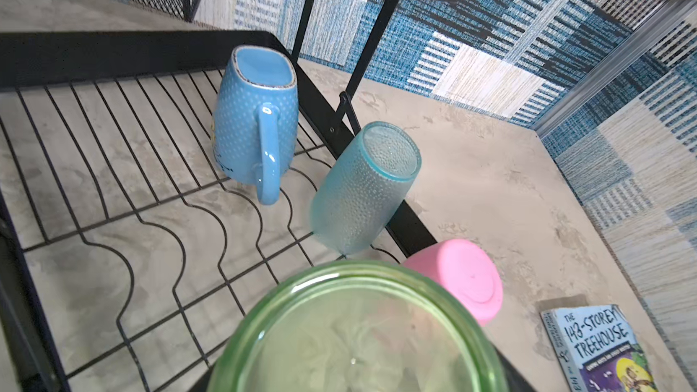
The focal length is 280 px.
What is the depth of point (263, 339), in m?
0.067
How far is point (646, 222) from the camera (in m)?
0.556
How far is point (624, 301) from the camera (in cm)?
49.5
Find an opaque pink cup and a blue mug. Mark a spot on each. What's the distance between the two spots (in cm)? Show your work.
Opaque pink cup: at (454, 261), depth ≈ 21.0 cm
Blue mug: at (256, 116), depth ≈ 22.9 cm
Difference across the image ≈ 18.8 cm
Depth difference = 22.9 − 21.0 = 1.9 cm
Straight-line distance = √(difference across the image² + depth difference²) = √(18.8² + 1.9²) = 18.9 cm
